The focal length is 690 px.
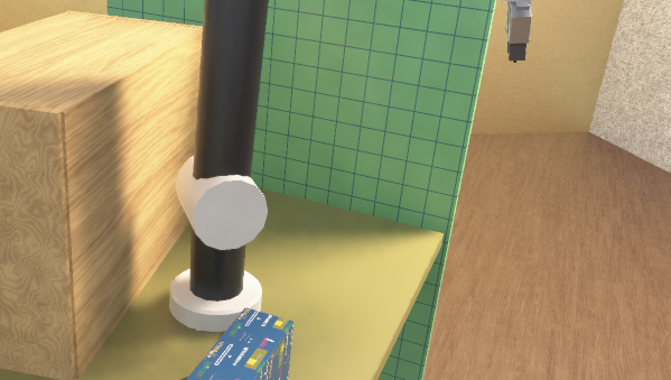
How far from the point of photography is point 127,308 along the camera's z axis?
954 millimetres

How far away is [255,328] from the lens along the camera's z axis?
2.603 feet

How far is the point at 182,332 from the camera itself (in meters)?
0.92

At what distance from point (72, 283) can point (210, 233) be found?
183mm

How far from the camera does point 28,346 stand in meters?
0.80

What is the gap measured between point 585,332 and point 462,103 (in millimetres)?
1565

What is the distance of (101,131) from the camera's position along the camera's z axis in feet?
2.56

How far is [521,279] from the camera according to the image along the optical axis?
2.77 metres

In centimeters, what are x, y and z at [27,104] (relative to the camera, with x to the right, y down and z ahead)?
(-31.8, -8.8, 69.1)

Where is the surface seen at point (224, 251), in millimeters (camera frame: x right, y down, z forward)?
(-149, 83, 912)

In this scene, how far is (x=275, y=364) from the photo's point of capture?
77.8 cm

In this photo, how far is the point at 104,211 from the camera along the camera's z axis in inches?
32.44

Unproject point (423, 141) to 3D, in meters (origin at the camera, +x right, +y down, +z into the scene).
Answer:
(0.160, -0.088, 1.259)

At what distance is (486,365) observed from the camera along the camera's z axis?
222.9 cm
